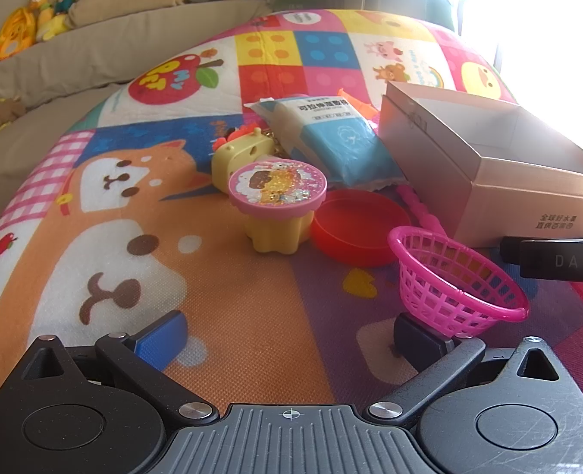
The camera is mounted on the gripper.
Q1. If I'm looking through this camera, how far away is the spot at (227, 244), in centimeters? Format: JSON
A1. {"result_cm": 20.1}

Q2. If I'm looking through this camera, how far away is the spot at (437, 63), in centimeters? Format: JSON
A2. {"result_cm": 50.2}

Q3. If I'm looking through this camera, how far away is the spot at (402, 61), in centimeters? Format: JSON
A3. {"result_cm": 48.6}

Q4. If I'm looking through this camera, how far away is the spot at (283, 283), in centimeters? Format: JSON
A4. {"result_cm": 17.6}

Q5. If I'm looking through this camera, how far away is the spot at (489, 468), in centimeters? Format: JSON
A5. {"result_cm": 3.8}

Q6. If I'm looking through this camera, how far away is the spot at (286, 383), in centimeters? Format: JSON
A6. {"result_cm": 13.0}

